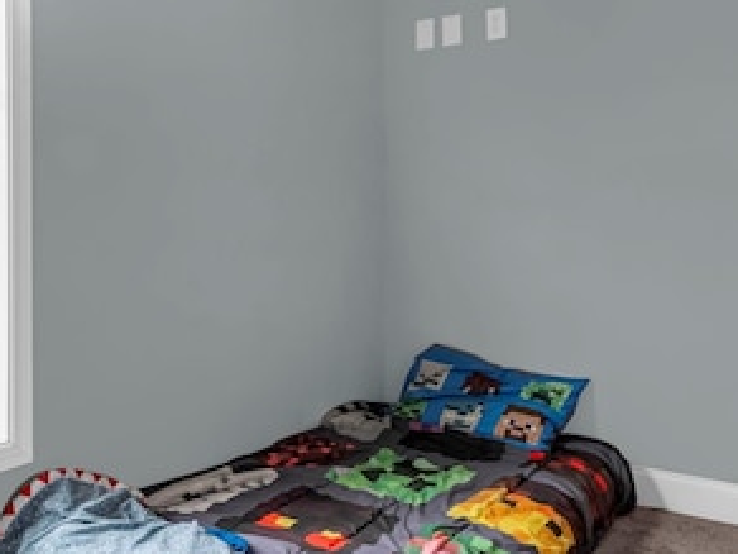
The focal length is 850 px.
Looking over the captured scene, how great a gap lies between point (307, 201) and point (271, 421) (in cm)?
77

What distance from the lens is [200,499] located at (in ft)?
7.85

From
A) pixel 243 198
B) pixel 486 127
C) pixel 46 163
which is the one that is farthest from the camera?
pixel 486 127

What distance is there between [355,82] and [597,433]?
5.09 ft

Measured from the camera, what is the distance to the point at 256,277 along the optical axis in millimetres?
2810

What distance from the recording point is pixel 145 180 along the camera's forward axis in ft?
7.67

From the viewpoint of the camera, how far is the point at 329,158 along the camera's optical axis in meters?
3.15

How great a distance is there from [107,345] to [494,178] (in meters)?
1.62

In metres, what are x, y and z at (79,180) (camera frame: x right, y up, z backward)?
(-0.75, 0.25, -2.13)

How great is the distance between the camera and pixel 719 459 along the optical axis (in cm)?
295

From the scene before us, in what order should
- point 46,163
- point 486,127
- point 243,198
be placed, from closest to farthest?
point 46,163
point 243,198
point 486,127

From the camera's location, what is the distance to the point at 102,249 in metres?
2.22

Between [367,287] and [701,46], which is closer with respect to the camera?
[701,46]

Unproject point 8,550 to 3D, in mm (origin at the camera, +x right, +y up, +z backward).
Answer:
(-830, -621, -1947)

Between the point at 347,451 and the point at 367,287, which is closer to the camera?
the point at 347,451

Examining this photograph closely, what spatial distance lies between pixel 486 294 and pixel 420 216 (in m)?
0.40

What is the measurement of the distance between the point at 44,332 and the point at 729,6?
231 centimetres

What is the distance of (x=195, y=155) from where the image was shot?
8.26 ft

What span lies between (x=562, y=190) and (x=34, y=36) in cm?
191

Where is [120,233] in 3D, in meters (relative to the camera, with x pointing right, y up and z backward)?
(-0.68, 0.12, -2.27)

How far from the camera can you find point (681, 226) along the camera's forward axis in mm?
2933

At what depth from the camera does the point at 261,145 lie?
2799 millimetres

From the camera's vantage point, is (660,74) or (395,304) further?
(395,304)
